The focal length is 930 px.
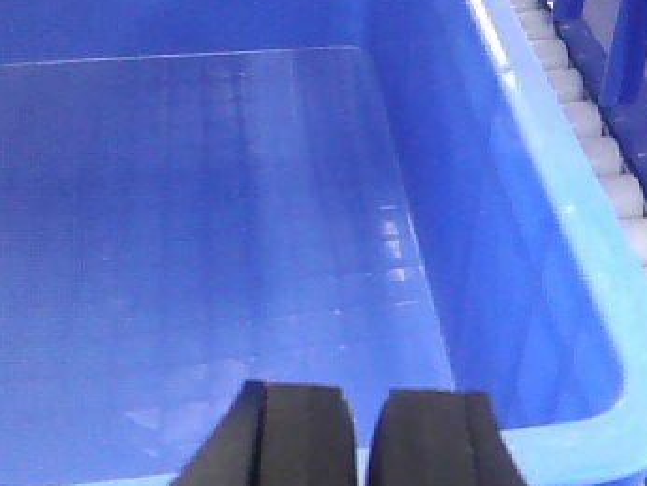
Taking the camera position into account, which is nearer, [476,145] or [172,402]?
[476,145]

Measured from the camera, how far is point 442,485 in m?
0.10

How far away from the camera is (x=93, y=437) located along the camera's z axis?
1.257 ft

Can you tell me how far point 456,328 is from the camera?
1.263 feet

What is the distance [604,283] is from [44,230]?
1.064ft

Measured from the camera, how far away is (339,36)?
1.900ft

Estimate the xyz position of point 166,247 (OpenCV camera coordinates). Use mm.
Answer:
(-78, 2, 464)

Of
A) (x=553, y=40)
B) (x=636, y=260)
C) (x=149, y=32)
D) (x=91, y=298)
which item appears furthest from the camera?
(x=553, y=40)

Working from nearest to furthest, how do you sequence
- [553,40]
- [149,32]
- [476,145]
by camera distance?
[476,145], [149,32], [553,40]

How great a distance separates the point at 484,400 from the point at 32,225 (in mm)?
396

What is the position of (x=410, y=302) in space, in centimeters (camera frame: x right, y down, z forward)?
(4.1, 2.8, 43.3)

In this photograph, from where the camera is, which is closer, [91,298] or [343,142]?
[91,298]

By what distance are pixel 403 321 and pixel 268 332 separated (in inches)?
2.46

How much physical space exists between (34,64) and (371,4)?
0.21 m

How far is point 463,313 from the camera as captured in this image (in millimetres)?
370

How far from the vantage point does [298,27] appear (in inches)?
22.65

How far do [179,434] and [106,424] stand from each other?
31 millimetres

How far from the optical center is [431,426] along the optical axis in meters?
0.11

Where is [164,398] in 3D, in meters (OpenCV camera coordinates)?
(-0.068, 0.066, 0.397)

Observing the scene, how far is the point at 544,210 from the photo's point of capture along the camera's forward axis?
25.7 cm

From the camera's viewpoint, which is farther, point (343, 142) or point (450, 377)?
point (343, 142)

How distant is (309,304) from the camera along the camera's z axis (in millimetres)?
436

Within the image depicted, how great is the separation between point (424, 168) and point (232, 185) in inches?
4.55
